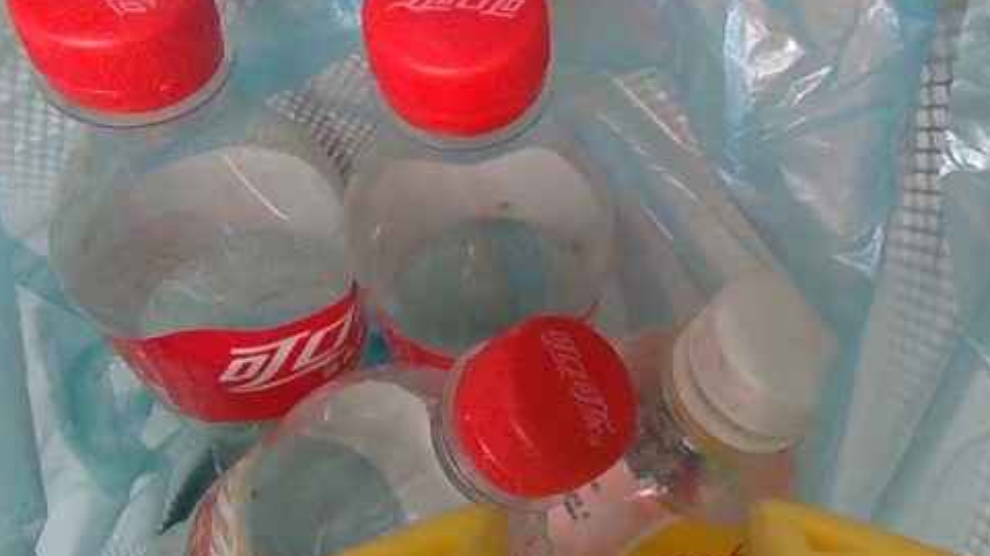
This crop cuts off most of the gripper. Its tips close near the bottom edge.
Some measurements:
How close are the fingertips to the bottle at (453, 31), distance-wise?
It's 80 millimetres.
